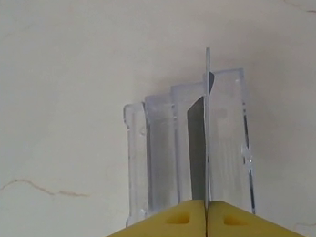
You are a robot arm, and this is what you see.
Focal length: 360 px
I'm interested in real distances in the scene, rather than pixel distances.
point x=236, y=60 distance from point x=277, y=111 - 5.5cm
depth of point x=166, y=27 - 31.5cm
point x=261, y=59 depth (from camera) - 28.8cm
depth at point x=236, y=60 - 29.4cm
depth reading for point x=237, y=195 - 27.7cm
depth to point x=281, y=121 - 27.8cm
